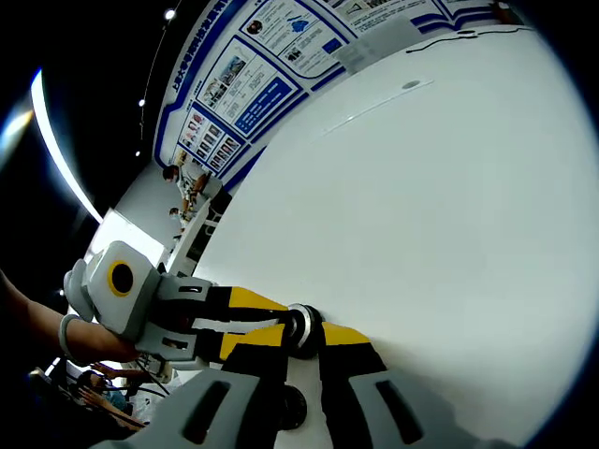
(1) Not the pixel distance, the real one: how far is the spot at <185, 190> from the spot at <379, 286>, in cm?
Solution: 252 centimetres
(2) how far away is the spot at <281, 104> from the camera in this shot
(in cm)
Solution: 199 centimetres
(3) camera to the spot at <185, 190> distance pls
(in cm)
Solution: 209 centimetres
